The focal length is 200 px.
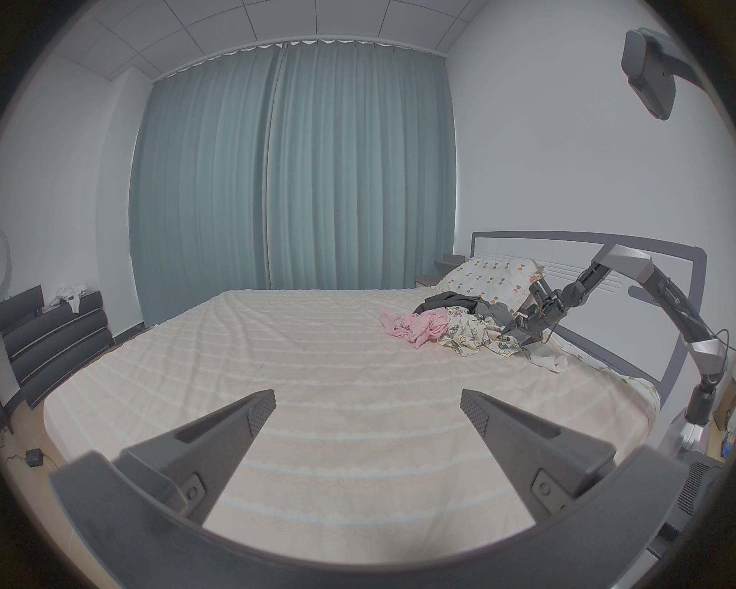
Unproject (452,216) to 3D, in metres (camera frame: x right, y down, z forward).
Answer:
(0.805, -0.731, 1.720)

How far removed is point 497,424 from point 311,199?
171.0 cm

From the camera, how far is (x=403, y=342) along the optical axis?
2.270 feet

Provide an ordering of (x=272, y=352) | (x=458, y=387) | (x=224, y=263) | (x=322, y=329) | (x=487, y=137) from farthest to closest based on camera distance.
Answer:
(x=224, y=263) > (x=487, y=137) > (x=322, y=329) > (x=272, y=352) > (x=458, y=387)

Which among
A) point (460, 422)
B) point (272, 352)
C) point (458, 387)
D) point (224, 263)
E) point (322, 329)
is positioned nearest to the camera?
point (460, 422)

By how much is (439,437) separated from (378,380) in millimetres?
211

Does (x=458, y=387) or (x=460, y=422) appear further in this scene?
(x=458, y=387)

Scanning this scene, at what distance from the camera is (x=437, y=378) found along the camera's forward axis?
0.491 metres

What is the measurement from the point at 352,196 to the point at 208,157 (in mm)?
1364

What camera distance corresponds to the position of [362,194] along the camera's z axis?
154.0 centimetres

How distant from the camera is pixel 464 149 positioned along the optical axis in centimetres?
140.1

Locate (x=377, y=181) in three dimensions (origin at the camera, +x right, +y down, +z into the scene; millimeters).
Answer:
(86, -939, 1516)

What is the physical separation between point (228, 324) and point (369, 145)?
1674mm

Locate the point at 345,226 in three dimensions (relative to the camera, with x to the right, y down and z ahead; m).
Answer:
(-0.175, -0.565, 1.596)

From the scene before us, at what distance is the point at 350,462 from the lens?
0.892 ft

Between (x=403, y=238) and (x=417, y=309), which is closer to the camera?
(x=417, y=309)

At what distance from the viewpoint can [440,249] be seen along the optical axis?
184.1 cm

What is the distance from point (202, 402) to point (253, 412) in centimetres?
47.7

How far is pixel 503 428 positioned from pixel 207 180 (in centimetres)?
215.3

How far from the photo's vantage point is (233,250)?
1.475 m

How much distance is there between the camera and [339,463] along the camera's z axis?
0.879ft

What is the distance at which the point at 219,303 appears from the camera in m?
1.068

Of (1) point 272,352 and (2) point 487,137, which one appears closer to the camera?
(1) point 272,352
